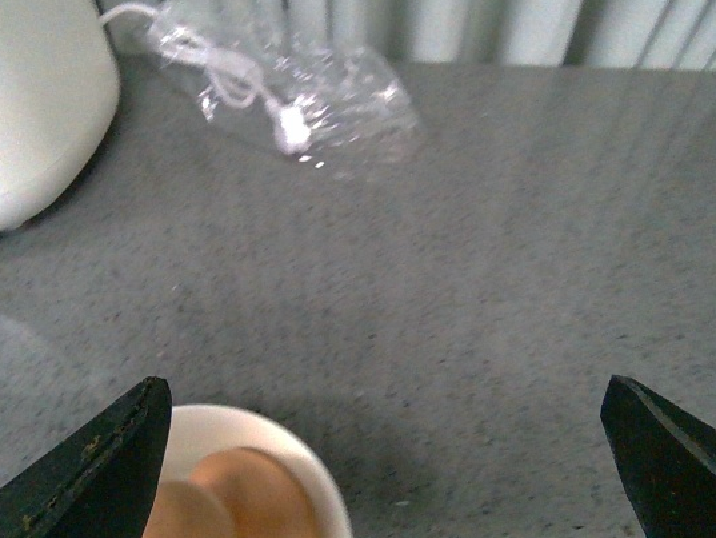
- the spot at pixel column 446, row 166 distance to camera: 390 mm
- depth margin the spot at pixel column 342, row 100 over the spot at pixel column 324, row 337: 93 mm
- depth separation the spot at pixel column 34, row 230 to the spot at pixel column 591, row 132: 92 mm
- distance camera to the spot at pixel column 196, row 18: 435 mm
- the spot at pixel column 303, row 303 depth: 301 mm
